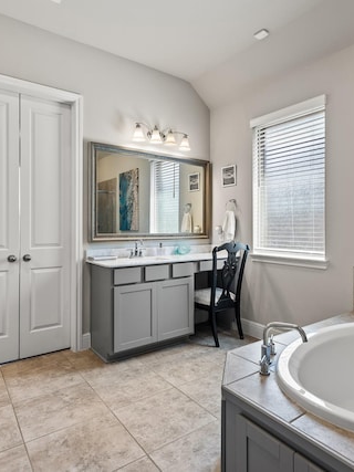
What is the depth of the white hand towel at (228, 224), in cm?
351.2
